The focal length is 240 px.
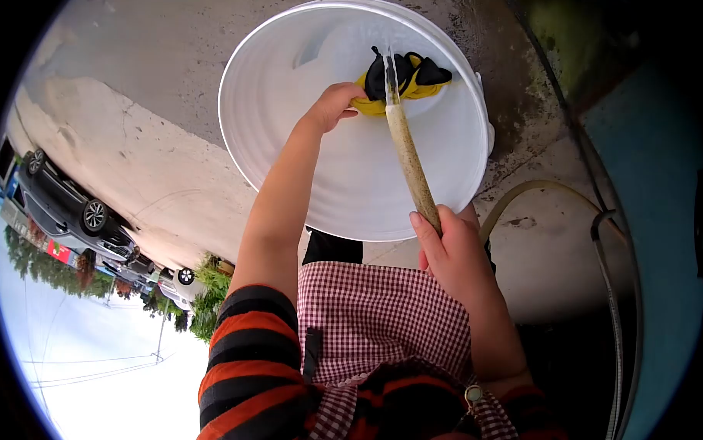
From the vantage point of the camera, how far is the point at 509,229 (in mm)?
774

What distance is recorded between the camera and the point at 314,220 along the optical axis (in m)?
0.351

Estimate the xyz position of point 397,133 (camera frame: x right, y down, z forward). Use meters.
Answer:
(0.046, -0.088, 0.227)

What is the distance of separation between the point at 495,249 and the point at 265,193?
100.7cm

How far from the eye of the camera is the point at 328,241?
481 mm

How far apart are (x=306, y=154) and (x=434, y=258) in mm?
201

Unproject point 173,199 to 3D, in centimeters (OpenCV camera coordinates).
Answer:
(-146.8, -18.0, 154.1)

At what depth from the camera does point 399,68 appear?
1.284 ft

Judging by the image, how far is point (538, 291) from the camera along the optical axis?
1.671m

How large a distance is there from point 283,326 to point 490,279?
0.197 meters

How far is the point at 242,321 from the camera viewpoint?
0.163 m

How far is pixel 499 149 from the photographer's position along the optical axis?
512mm

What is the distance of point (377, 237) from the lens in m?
0.323

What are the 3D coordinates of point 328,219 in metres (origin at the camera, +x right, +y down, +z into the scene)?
(-0.033, 0.000, 0.345)

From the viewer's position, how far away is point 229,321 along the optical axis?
16.5cm

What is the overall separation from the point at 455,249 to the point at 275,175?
0.710 feet
